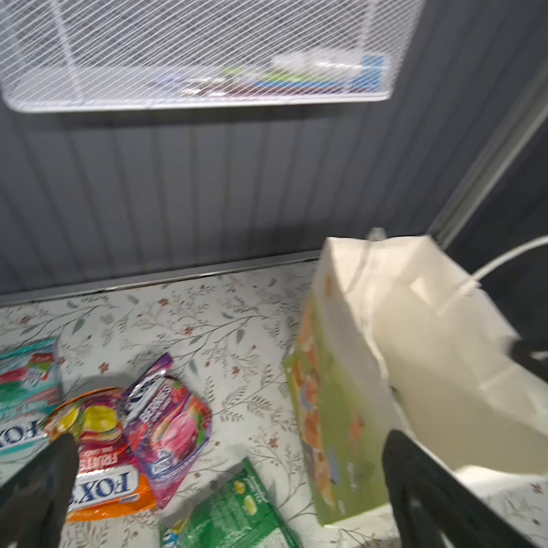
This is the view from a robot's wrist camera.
the magenta packet at (169,426) horizontal offset from tool tip ... 0.074 meters left
the magenta packet at (169,426) camera depth ... 0.393 meters
